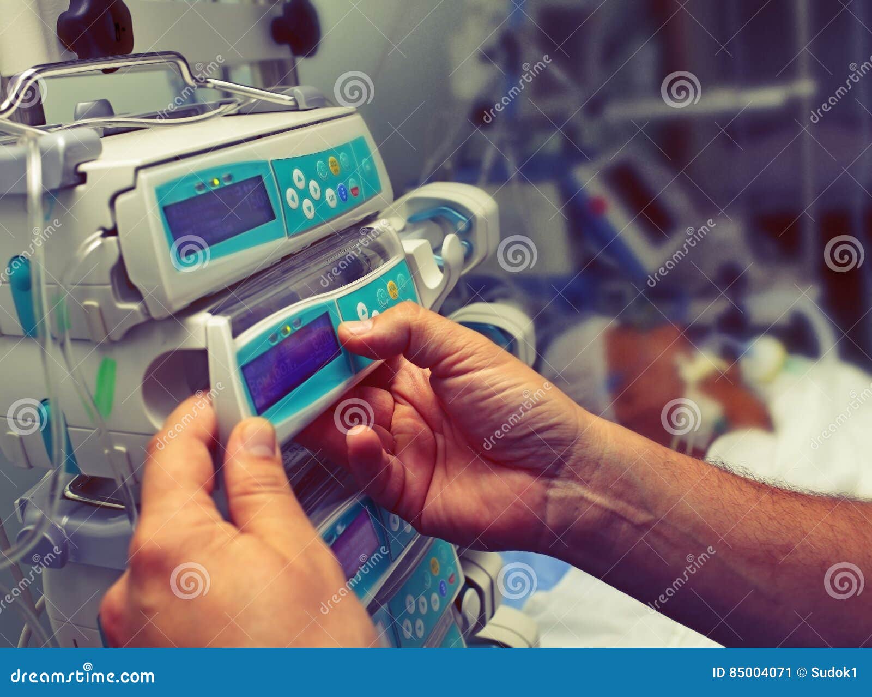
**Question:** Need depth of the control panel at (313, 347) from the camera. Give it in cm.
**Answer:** 62.1 cm

